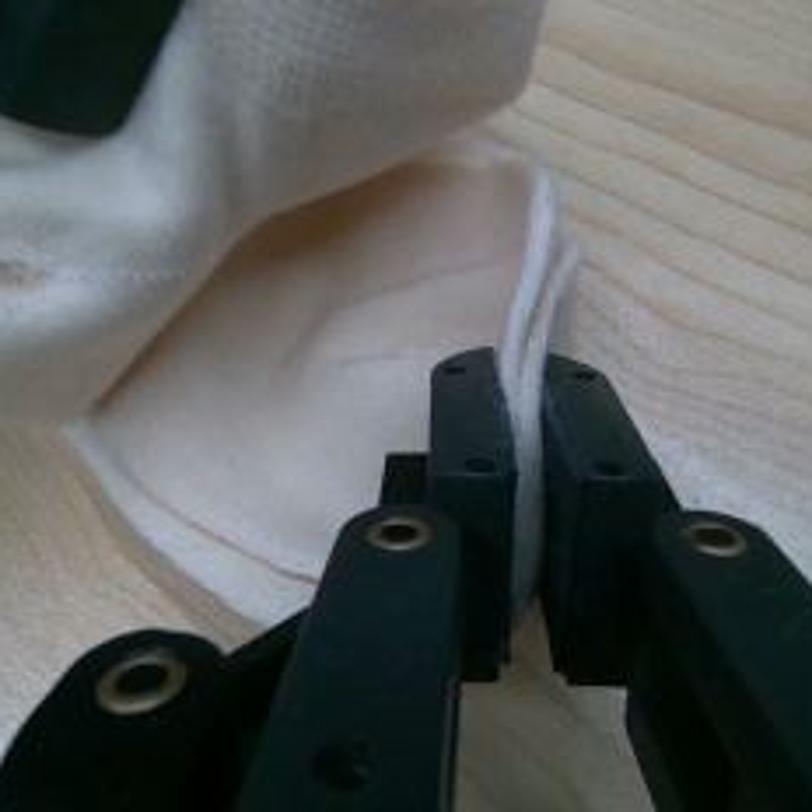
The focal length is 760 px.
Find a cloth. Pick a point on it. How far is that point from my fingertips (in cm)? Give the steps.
Where the fingertips would meet: at (509, 450), depth ~ 11.2 cm
Cloth: at (15, 292), depth ~ 8.6 cm
Ahead = object depth - fingertip depth = 8.6 - 11.2 = -2.6 cm
Right of the fingertips ~ -5.8 cm
Down from the fingertips ~ -2.0 cm
Straight-line distance = sqrt(ahead**2 + right**2 + down**2) = sqrt((-2.6)**2 + (-5.8)**2 + (-2.0)**2) = 6.7 cm
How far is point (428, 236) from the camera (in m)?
0.128
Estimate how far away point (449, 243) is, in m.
0.127
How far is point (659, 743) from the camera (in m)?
0.070
